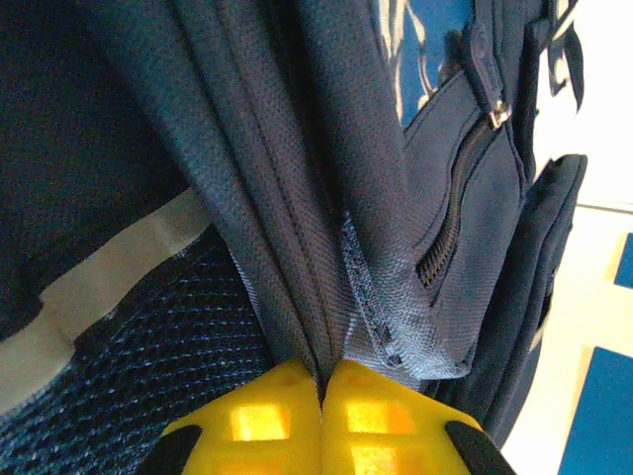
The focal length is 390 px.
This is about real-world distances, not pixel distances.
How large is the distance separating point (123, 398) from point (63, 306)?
3.0cm

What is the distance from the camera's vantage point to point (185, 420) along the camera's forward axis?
0.215ft

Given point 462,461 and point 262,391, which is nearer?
point 462,461

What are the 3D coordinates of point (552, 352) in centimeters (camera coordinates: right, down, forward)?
(41.4, 20.4, 67.7)

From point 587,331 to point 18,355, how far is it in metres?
0.795

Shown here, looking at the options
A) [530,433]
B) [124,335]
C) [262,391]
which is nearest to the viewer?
[262,391]

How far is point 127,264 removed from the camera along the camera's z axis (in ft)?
0.318

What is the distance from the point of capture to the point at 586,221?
707 millimetres

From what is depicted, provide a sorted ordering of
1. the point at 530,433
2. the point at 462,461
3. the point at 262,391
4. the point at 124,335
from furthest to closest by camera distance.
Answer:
1. the point at 530,433
2. the point at 124,335
3. the point at 262,391
4. the point at 462,461

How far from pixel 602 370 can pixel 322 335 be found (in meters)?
0.746

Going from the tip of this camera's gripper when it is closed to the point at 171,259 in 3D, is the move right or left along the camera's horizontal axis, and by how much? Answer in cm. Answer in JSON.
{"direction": "left", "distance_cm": 4.1}

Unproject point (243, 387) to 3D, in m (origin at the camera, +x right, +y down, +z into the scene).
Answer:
(-0.014, 0.030, 0.076)

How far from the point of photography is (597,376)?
0.635 metres

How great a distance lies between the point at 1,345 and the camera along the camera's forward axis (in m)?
0.078

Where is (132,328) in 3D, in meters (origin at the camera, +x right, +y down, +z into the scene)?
(-0.048, 0.024, 0.100)

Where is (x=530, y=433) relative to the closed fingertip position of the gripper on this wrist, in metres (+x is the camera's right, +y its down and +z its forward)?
(0.364, 0.303, 0.566)

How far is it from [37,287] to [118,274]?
0.017 meters

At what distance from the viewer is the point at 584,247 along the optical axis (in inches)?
27.47

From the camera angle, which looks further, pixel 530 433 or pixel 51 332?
pixel 530 433

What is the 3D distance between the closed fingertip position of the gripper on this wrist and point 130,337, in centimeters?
5.1

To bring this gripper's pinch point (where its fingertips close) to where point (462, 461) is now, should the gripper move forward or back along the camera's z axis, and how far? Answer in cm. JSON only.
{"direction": "back", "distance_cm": 4.0}

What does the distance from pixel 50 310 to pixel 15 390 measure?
0.056 feet

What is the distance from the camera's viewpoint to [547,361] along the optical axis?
0.677m

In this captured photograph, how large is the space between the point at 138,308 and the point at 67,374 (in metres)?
0.021

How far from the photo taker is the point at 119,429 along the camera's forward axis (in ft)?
0.327

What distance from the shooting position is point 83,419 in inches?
3.68

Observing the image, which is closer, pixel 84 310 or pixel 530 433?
pixel 84 310
